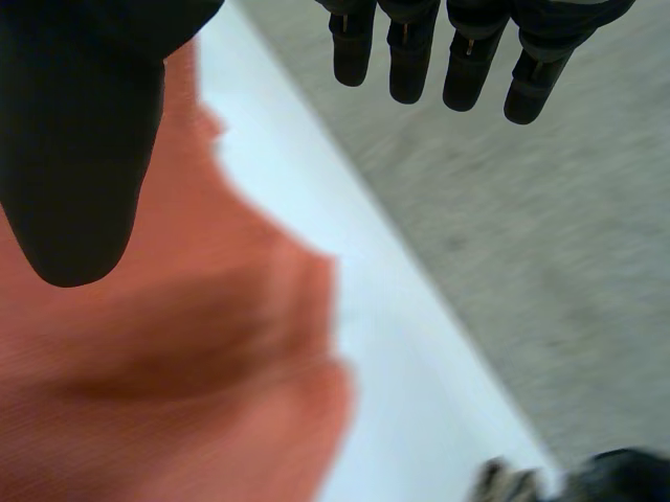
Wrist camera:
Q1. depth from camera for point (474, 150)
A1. approximately 0.624 meters

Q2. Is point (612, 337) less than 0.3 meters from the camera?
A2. no

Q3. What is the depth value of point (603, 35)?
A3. approximately 0.530 meters

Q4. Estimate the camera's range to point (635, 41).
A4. approximately 0.514 meters

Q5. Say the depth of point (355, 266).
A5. approximately 0.510 meters

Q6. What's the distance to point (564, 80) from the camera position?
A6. approximately 0.555 meters

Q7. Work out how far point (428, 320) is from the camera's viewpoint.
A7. approximately 0.579 meters

